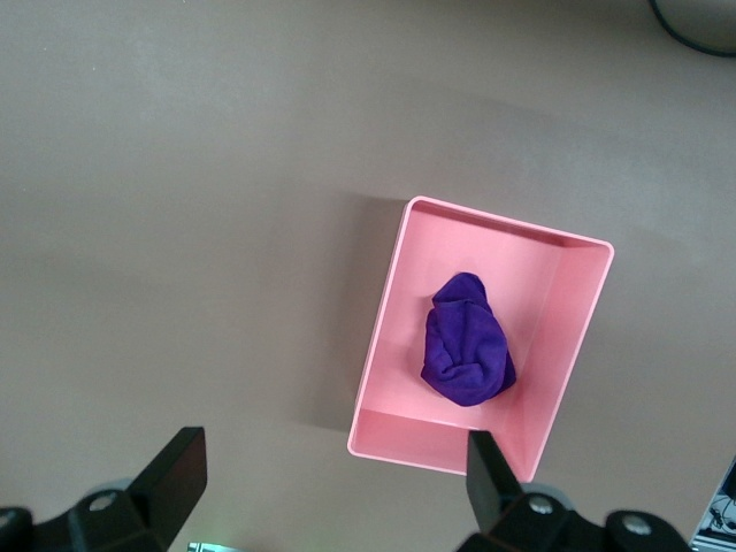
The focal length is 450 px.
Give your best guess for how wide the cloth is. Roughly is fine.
11 centimetres
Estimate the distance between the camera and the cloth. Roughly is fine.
57 centimetres
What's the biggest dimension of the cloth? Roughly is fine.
15 centimetres
